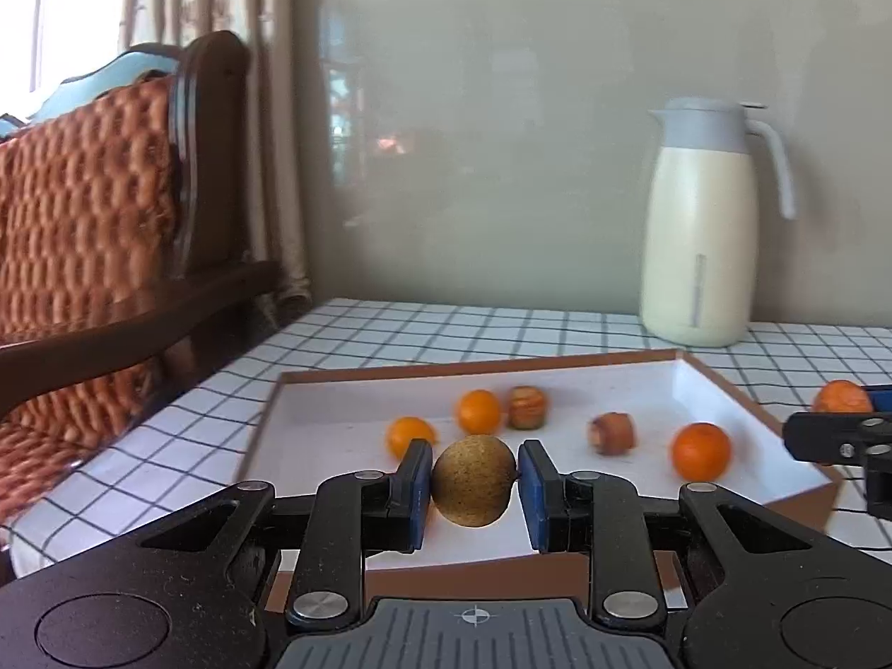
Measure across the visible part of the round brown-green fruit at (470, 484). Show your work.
Real size ≈ 2.6 cm
Opposite edges: (459, 525), (485, 435)
Size in pixels = sqrt((485 - 459)^2 + (525 - 435)^2) = 94 px
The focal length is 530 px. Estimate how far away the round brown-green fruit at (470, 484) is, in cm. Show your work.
Depth = focal length * real size / size in pixels = 530 * 2.6 / 94 = 14.7 cm
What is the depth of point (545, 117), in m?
0.665
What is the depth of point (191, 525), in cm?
7.8
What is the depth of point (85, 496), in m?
0.290
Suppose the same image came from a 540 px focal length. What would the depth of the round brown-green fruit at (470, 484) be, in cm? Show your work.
Depth = focal length * real size / size in pixels = 540 * 2.6 / 94 = 14.9 cm
